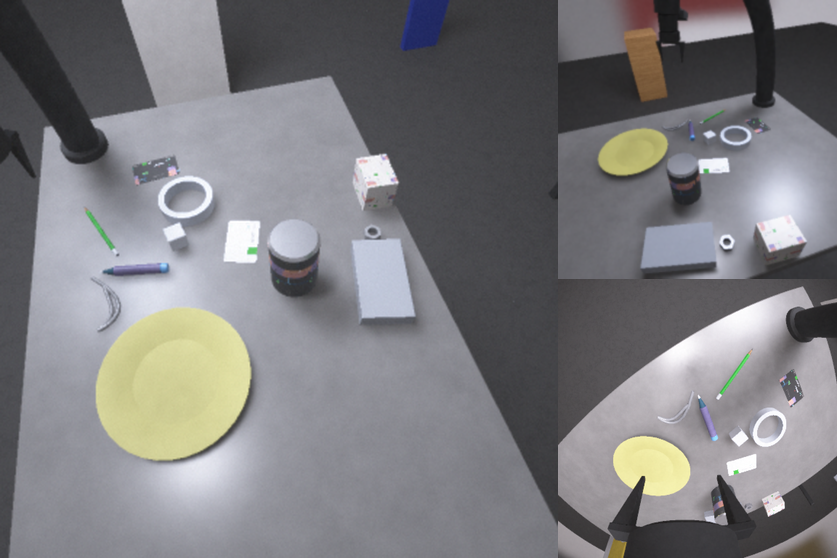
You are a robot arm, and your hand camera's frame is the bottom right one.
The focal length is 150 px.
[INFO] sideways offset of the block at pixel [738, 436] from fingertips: 132 mm to the right
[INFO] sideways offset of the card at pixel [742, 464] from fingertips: 175 mm to the right
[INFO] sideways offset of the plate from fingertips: 74 mm to the left
